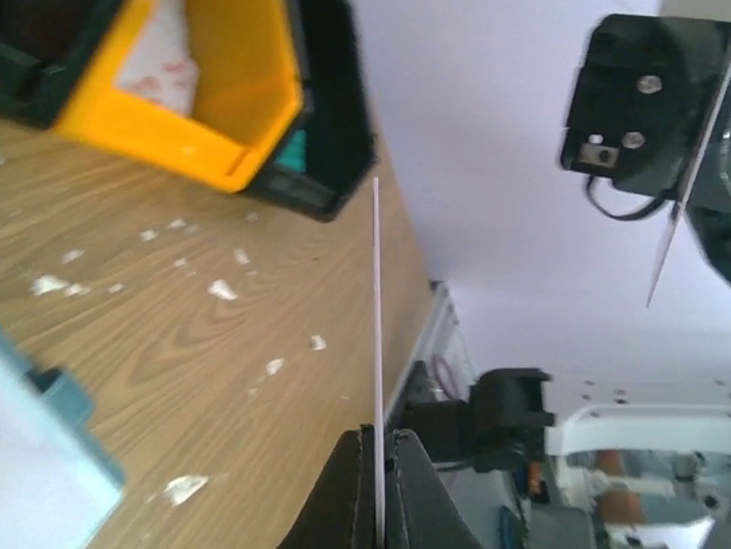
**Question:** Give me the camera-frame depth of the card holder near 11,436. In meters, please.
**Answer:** Its depth is about 0.188 meters.

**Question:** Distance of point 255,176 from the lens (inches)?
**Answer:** Close to 12.7 inches.

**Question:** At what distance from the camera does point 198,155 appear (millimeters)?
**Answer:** The depth is 278 millimeters.

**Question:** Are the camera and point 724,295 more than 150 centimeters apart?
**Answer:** no

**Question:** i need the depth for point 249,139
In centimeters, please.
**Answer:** The camera is 30.9 centimeters from point 249,139.

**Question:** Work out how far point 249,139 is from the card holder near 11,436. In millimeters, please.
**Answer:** I'd say 192 millimeters.

